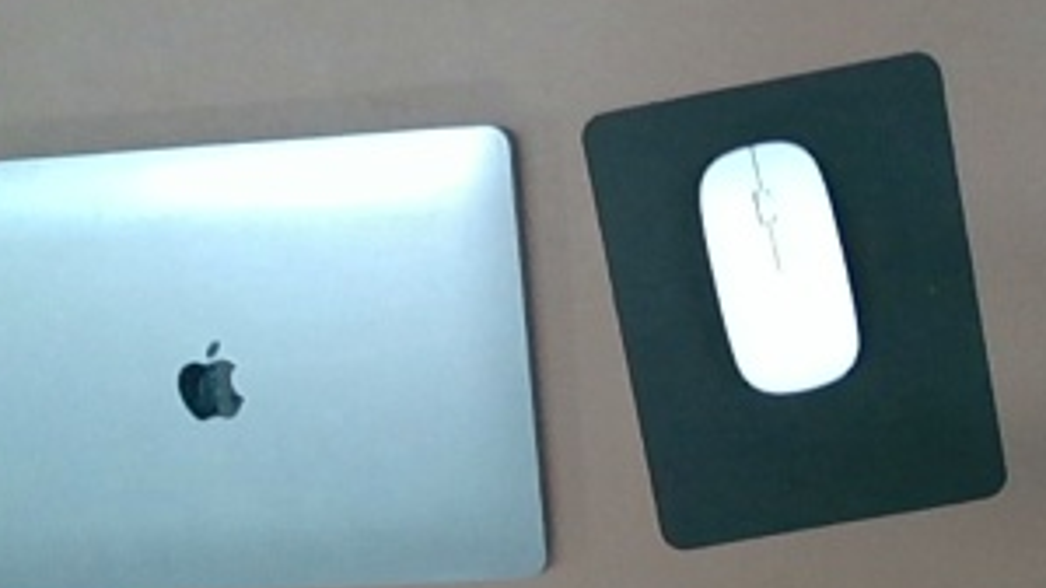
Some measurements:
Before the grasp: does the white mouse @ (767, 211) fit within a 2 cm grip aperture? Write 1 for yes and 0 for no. 0
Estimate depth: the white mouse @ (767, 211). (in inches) 23.6 in
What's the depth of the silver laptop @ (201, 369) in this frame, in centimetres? 63.2 cm
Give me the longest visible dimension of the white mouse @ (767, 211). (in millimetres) 112 mm
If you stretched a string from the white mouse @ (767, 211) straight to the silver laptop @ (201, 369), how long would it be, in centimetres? 27.4 cm
